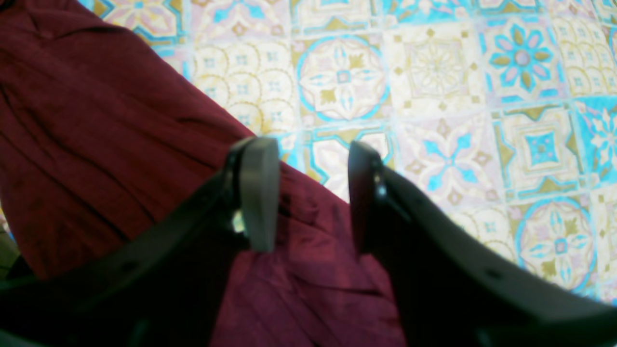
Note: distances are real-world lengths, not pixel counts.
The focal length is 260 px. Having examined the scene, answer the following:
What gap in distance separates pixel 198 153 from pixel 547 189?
0.308m

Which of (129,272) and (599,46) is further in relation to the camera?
(599,46)

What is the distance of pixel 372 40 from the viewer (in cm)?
24.5

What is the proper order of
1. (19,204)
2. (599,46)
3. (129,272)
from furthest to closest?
(599,46) → (19,204) → (129,272)

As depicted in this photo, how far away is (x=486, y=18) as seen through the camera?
25.5 centimetres

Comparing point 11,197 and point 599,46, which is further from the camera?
point 599,46

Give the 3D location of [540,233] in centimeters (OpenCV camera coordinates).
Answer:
(20.3, 5.2, 22.9)

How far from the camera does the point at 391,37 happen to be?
0.810 feet

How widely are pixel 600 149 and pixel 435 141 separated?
0.162m

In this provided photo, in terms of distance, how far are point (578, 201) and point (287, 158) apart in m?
0.265

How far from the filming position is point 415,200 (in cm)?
7.7

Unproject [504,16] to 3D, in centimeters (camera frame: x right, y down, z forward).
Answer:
(19.3, -15.5, 25.7)

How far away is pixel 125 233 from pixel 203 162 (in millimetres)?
81

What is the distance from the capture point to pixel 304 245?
0.215 meters

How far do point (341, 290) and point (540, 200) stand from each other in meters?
0.195

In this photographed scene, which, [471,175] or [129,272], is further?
[471,175]

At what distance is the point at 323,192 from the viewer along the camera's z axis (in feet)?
0.730

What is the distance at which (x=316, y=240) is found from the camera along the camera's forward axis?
0.709 feet

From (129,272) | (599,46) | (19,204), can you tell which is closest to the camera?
(129,272)

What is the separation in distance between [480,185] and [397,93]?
0.109 metres

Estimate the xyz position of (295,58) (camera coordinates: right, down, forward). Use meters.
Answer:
(-0.012, -0.105, 0.238)

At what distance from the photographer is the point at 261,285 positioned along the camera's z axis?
8.19 inches

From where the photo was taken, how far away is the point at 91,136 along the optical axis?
0.213 m
